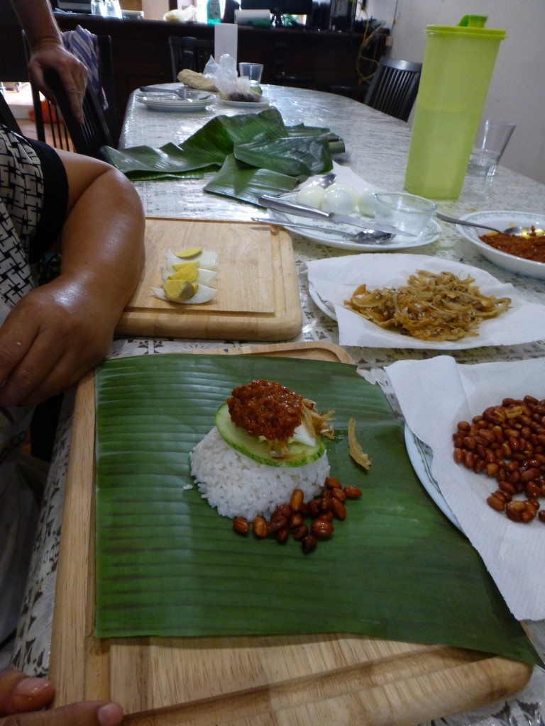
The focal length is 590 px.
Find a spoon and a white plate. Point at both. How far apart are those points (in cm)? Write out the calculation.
Spoon: pixel (344, 235), depth ≈ 82.6 cm
White plate: pixel (351, 245), depth ≈ 79.1 cm
Offset in the image plane ≈ 2.3 cm
Depth offset = 82.6 - 79.1 = 3.5 cm
Total distance = √(offset in the image plane² + depth offset²) = √(2.3² + 3.5²) = 4.2 cm
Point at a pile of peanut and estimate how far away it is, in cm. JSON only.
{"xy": [304, 515], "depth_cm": 47.4}
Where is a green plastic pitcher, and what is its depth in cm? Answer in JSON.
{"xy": [450, 105], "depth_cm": 90.1}
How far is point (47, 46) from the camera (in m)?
0.902
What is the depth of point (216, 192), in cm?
97.1
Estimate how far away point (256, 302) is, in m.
0.661
